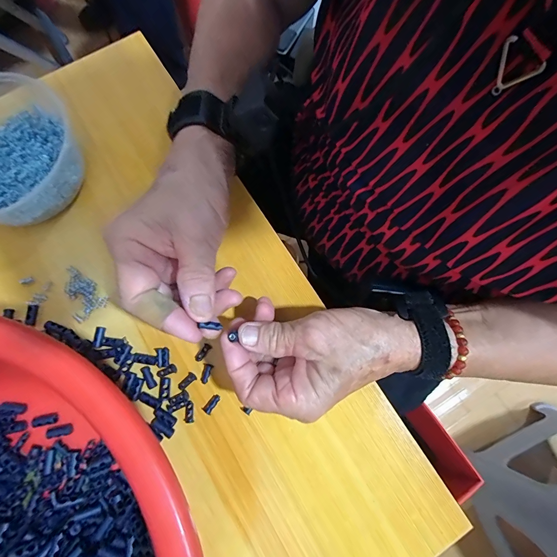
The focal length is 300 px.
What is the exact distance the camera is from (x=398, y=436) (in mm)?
256

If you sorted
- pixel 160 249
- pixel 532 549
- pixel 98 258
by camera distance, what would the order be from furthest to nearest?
pixel 532 549 > pixel 98 258 > pixel 160 249

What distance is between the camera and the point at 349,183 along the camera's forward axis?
25.4cm

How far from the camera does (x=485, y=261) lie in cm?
21.3

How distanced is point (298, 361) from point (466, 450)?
738mm

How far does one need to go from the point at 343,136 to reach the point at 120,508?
342mm

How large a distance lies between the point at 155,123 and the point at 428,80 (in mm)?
278

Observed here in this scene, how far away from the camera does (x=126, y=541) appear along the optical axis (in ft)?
0.74

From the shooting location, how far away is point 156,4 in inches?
24.90

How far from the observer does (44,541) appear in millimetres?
228

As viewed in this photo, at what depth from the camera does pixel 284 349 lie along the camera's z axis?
21.3 cm

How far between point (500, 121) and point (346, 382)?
0.591 feet

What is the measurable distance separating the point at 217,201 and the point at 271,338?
0.338 ft

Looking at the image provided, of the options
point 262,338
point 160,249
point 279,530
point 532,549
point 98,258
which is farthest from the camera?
point 532,549

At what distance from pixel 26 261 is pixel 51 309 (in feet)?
0.18

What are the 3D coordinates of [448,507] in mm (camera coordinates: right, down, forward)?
(137, 185, 243)

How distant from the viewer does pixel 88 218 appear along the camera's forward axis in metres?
0.30

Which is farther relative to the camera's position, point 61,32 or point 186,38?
point 61,32

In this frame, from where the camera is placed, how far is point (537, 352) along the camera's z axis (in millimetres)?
215

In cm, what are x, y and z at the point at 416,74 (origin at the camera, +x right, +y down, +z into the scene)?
(8.9, -13.1, 19.3)

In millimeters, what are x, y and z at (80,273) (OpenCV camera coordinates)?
(-189, -5, 286)

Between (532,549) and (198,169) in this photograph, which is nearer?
(198,169)

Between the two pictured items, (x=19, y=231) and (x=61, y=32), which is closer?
(x=19, y=231)
